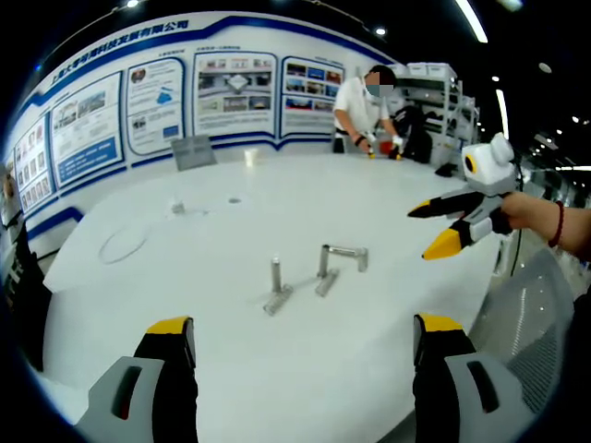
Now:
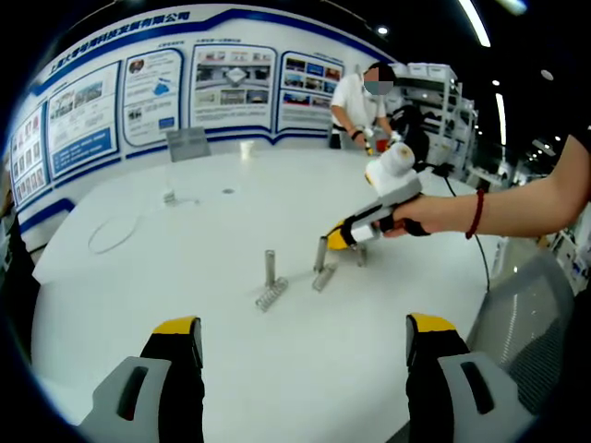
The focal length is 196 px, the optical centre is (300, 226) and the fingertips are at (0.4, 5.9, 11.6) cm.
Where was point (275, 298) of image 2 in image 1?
[282, 304]
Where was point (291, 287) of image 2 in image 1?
[296, 293]
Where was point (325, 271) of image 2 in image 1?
[328, 277]
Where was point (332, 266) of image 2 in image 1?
[335, 271]
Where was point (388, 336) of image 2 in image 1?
[391, 337]
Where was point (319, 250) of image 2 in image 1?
[321, 258]
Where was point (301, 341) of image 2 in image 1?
[306, 343]
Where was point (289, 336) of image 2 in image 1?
[294, 338]
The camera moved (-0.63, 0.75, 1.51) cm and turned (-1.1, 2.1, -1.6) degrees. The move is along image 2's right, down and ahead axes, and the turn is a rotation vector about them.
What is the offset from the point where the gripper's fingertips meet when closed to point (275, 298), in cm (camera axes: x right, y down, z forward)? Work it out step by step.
Match in image 1: (282, 304)
Lens distortion: small
Corrected for the turn = (282, 304) rotated by (1.1, -2.1, 1.6) degrees = (273, 299)
Parallax in x = 273 - 275 = -2 px, too small to triangulate
Estimated depth ~ 23.5 cm
Right of the camera ~ -3.1 cm
Down from the camera ~ 9.2 cm
Offset = (right, down, depth) - fingertips = (-3.1, 9.2, 23.5) - (0.4, 5.9, 11.6) = (-3.5, 3.3, 11.9) cm
Between the fingers? no
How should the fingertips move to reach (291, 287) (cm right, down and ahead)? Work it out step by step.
Match in image 1: (296, 293)
Lens distortion: small
Corrected for the turn = (296, 293) rotated by (1.1, -2.1, 1.6) degrees = (287, 289)
Parallax in x = 287 - 291 = -4 px, too small to triangulate
Estimated depth ~ 25.6 cm
Right of the camera ~ -1.2 cm
Down from the camera ~ 8.3 cm
Offset = (right, down, depth) - fingertips = (-1.2, 8.3, 25.6) - (0.4, 5.9, 11.6) = (-1.6, 2.4, 14.0) cm
Between the fingers? no
